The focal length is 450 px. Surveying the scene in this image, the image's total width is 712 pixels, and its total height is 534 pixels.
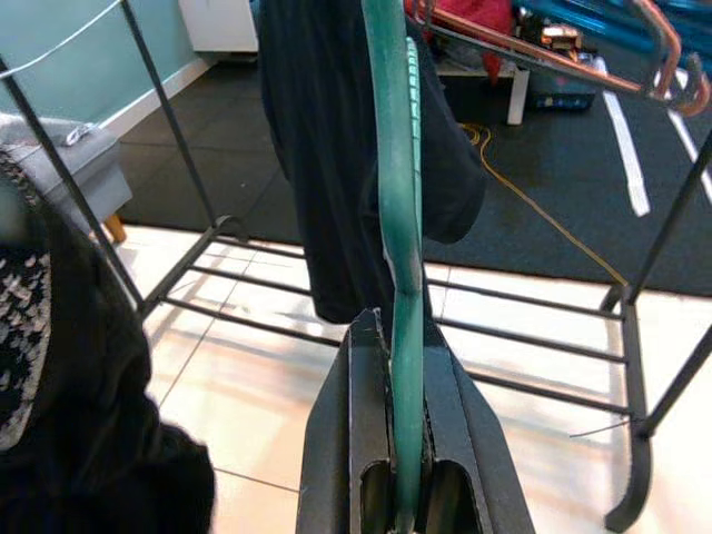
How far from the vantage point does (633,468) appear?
2.346 ft

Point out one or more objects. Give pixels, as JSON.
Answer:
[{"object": "green hanger", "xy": [392, 200]}]

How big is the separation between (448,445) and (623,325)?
3.292ft

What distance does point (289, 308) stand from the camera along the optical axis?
113.8 centimetres

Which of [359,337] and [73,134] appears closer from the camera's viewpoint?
[359,337]

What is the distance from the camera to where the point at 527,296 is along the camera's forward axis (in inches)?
43.54

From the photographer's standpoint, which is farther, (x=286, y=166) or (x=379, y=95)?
(x=286, y=166)

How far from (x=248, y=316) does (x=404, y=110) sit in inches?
43.84

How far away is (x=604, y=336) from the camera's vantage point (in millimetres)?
1003

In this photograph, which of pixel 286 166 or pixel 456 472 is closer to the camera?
pixel 456 472

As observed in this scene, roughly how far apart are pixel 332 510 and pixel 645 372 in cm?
106.8

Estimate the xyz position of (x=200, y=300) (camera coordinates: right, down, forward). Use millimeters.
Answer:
(-409, 103, 1178)

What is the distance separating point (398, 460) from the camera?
0.07 m

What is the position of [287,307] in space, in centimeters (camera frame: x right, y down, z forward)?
(-17.5, 11.7, 114.1)

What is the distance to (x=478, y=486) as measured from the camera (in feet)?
0.21

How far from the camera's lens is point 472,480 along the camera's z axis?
6.5 centimetres

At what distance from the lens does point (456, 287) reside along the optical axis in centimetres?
115.0

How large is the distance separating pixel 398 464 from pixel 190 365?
1.06 metres
